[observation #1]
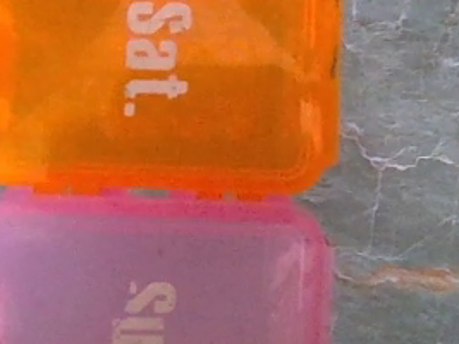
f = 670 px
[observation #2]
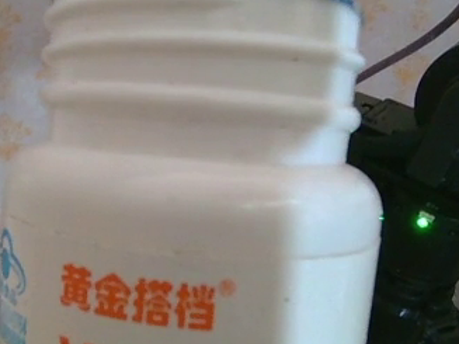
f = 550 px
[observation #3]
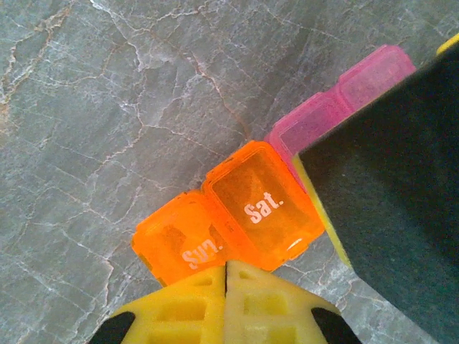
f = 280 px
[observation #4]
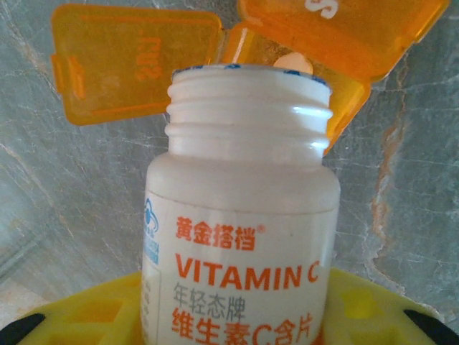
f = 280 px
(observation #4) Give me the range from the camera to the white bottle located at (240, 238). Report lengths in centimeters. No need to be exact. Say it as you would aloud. Five centimetres
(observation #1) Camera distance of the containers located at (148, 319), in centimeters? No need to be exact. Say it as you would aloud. Seven centimetres
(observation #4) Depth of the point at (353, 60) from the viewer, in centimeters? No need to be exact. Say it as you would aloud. Six centimetres
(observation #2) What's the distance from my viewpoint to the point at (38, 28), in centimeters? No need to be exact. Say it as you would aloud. Fifty-seven centimetres
